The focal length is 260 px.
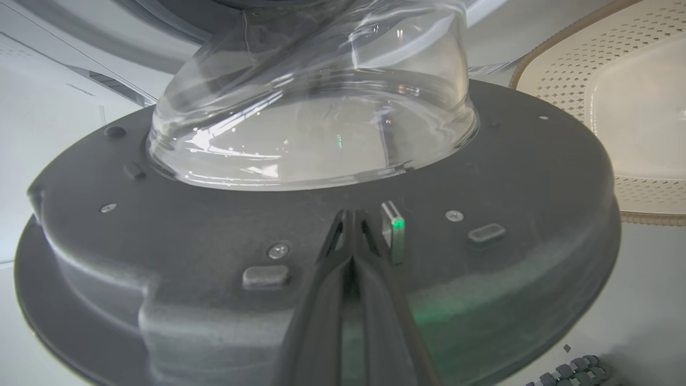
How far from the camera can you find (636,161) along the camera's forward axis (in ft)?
1.141

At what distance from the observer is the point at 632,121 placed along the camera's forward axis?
1.120 feet

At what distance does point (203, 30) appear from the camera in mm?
314

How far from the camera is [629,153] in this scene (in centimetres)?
35.4
